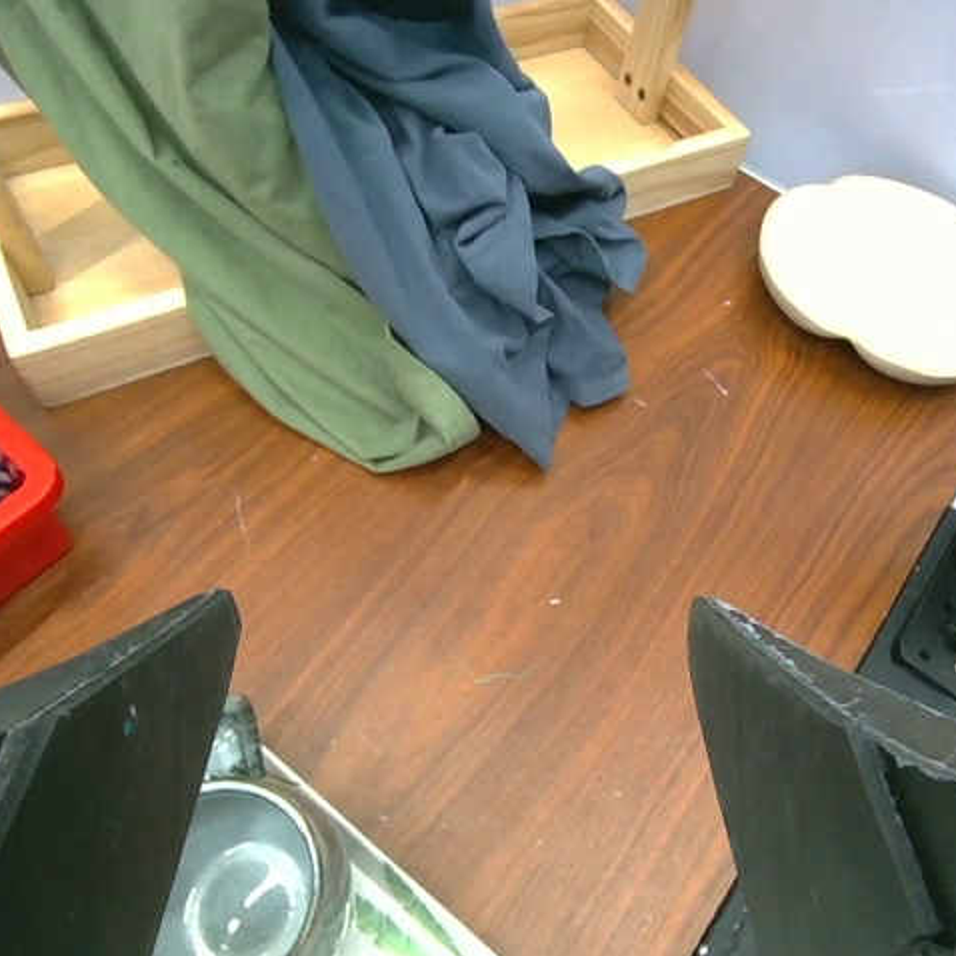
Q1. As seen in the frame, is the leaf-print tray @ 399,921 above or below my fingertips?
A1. below

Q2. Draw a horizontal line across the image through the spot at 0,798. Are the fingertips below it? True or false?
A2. false

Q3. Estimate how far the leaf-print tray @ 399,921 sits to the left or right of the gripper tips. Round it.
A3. 0.04 m to the left

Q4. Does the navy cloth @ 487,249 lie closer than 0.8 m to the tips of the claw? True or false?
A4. true

